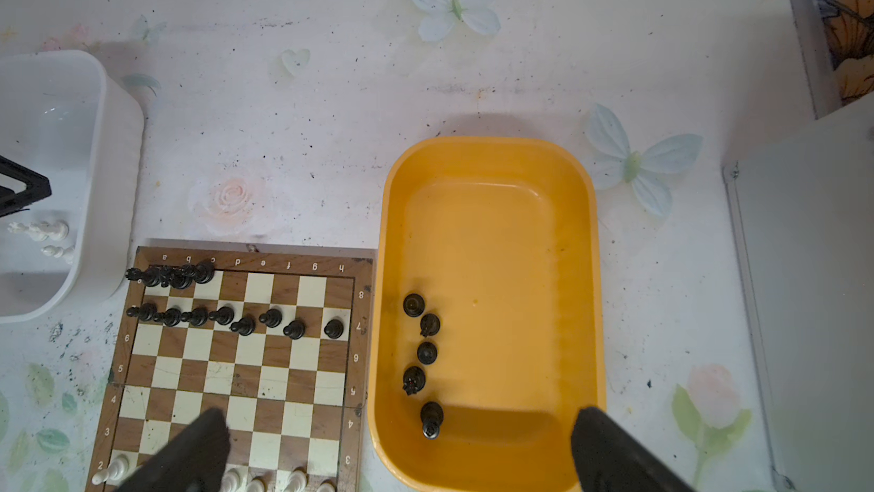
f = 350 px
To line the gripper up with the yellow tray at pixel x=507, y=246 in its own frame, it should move 10.2 centimeters to the right and 7.8 centimeters down.
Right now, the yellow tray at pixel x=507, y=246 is 25.6 centimeters from the gripper tips.
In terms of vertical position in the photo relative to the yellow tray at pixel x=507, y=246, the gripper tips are further down.
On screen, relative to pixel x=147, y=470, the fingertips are higher.
